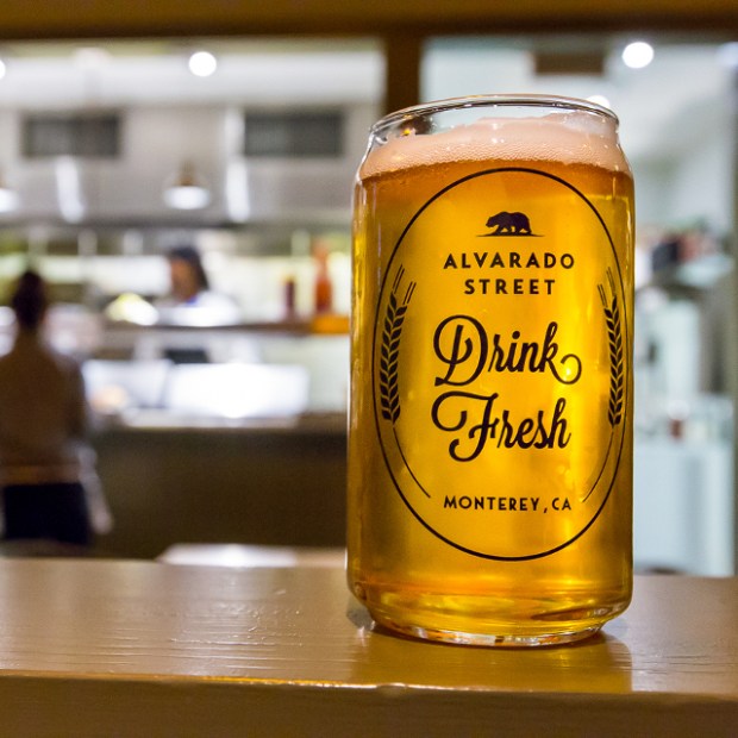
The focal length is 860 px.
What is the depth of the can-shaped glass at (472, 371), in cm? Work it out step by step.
Edge pixels: (496, 95), (489, 647)
True span ≈ 21.2 cm
Span in the image = √((496 - 489)² + (647 - 95)²) = 552 px
Depth = focal length · true span / span in the image = 860 · 21.2 / 552 = 33.0 cm
